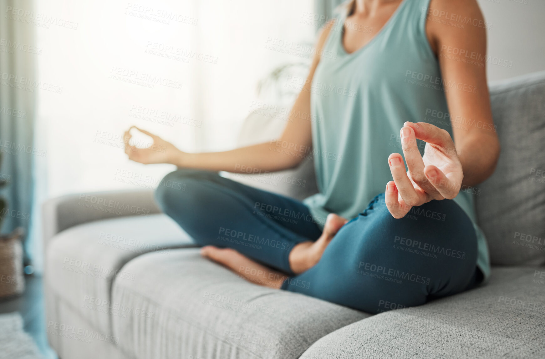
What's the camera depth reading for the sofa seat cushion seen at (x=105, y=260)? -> 57.5 inches
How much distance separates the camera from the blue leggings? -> 41.1 inches
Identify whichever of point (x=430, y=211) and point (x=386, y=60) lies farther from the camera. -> point (x=386, y=60)
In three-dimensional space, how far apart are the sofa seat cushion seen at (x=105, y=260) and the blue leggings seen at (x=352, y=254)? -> 29.1 inches
